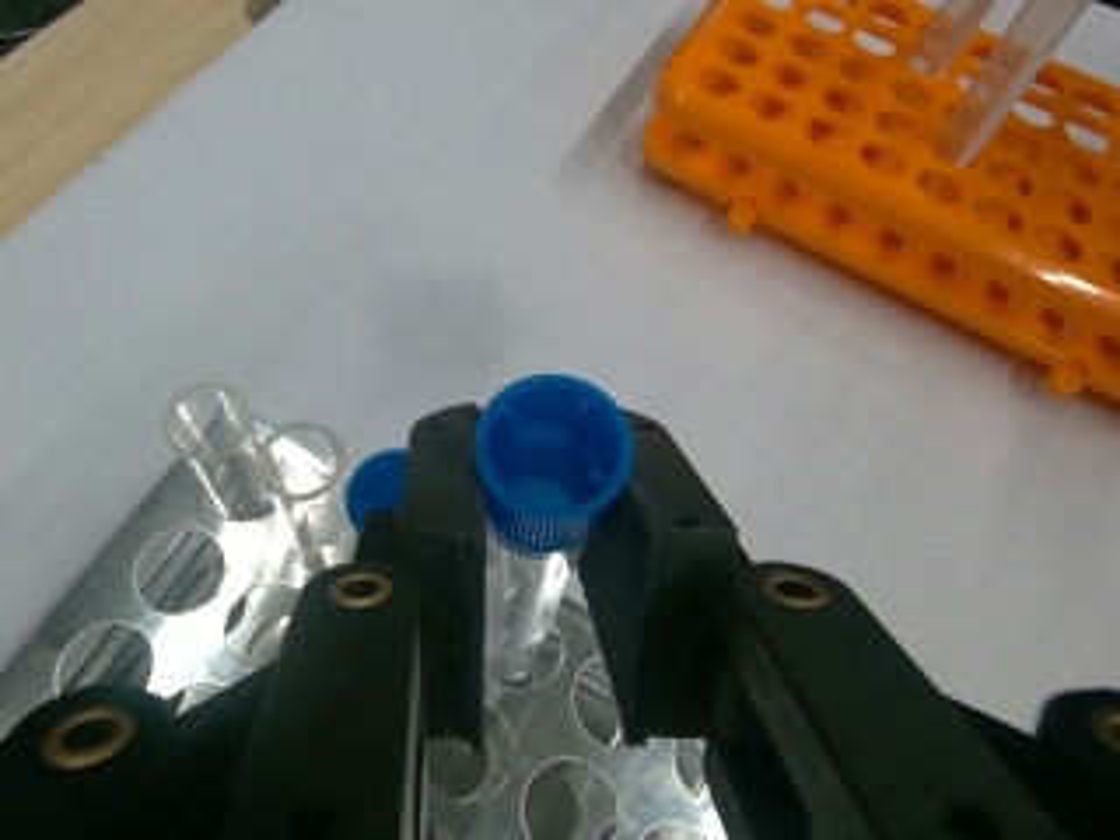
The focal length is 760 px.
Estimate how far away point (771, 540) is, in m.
0.26
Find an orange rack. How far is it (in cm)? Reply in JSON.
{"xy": [1041, 243], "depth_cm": 27.3}
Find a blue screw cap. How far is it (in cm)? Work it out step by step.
Position in the image: (551, 446)
Opposite edges: (554, 376), (554, 551)
Size in the image = 551 - 376 = 175 px
Actual size: about 2.1 cm
Depth = focal length * actual size / size in the image = 760 * 2.1 / 175 = 9.1 cm
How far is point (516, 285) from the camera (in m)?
0.30
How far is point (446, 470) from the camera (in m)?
0.09
